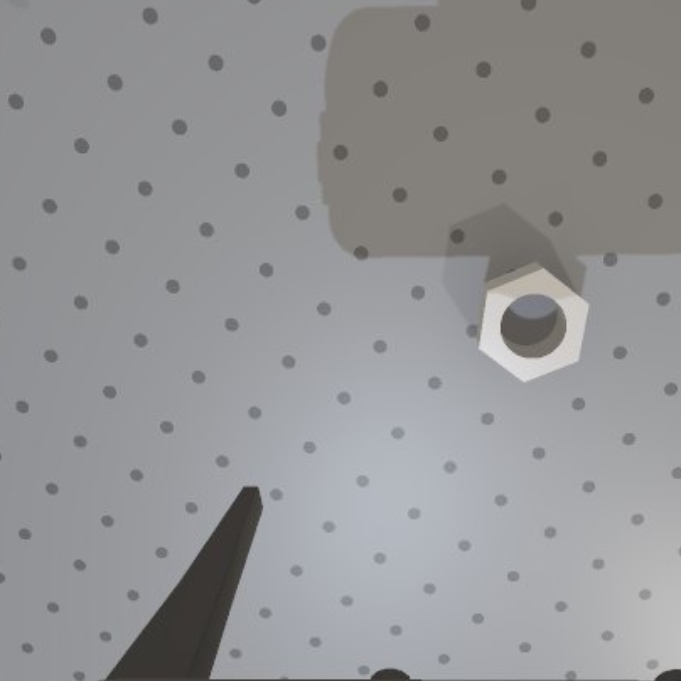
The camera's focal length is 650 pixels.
the nut at [546, 349] distance from viewpoint: 211 mm
lateral gap from the gripper to the nut at [546, 349]: right 23 mm
the point at [666, 278] camera range: 216 mm
fingertip plane to the point at [577, 324]: 81 mm
